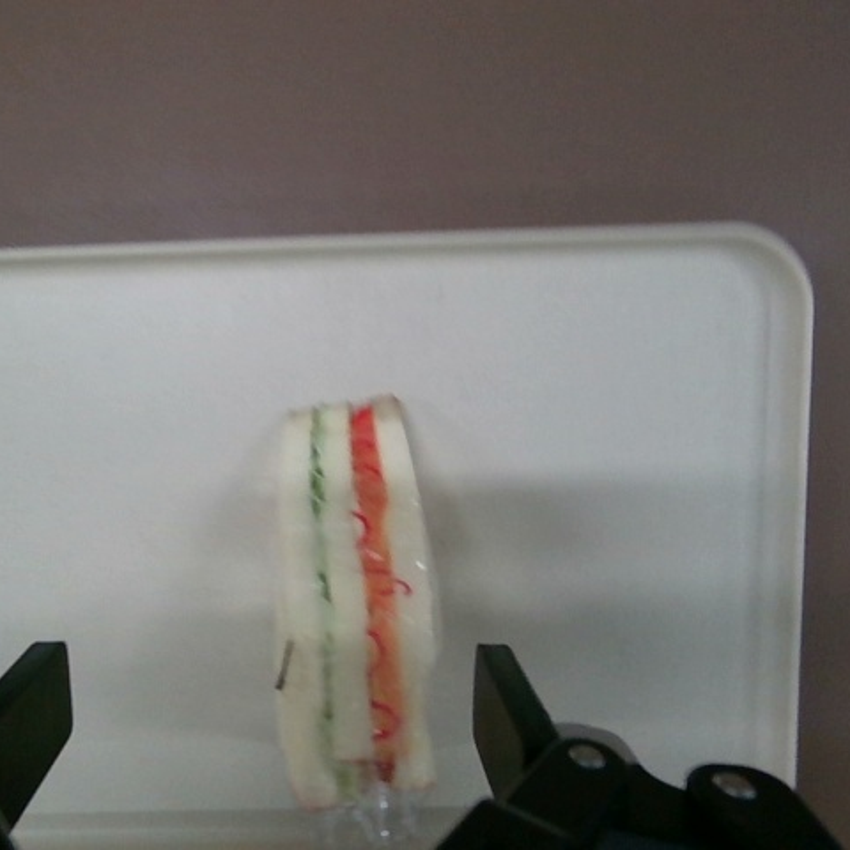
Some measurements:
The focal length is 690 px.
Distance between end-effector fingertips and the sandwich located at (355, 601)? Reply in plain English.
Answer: Straight-line range from the fingertips to the sandwich located at (355, 601): 7.3cm.
